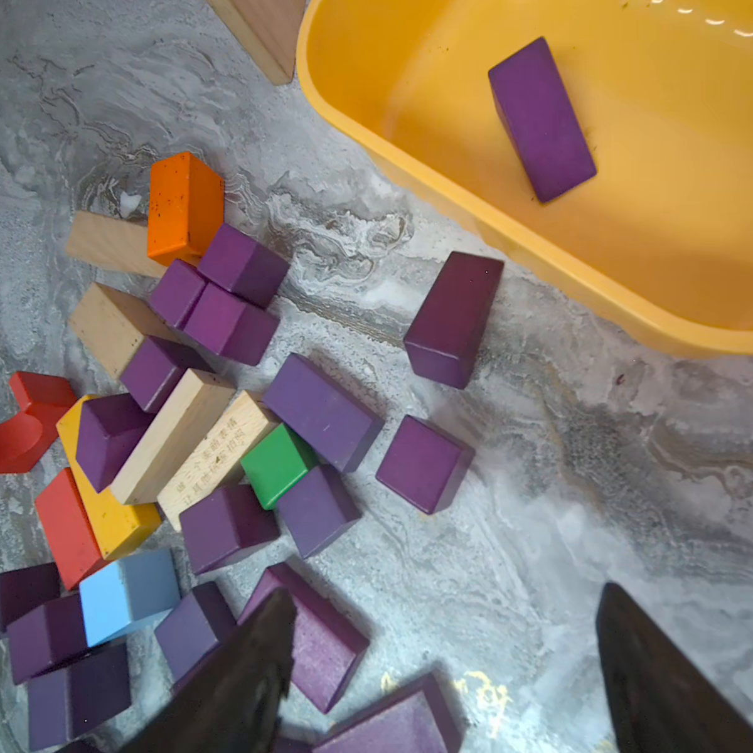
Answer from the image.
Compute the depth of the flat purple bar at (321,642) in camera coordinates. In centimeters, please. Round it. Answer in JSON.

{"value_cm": 19}

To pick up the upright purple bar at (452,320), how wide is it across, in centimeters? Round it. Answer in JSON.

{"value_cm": 3}

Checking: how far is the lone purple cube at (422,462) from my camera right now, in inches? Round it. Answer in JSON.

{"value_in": 7}

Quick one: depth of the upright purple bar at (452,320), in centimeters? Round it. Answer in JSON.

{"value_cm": 20}

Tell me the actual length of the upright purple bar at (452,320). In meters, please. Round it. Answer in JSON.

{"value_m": 0.06}

